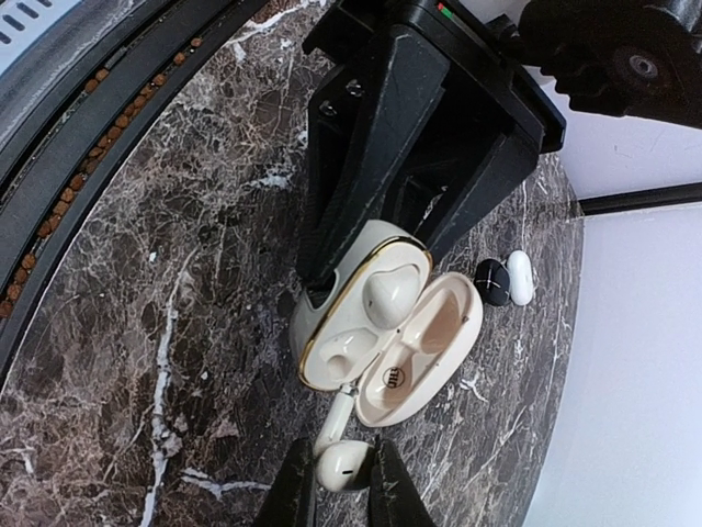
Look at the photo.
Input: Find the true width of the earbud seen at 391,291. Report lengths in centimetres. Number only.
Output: 1.5
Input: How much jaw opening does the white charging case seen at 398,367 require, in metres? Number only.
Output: 0.041
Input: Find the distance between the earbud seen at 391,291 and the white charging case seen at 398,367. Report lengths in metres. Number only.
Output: 0.027
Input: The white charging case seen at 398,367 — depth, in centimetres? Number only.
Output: 10.8
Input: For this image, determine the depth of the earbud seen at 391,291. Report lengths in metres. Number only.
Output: 0.096
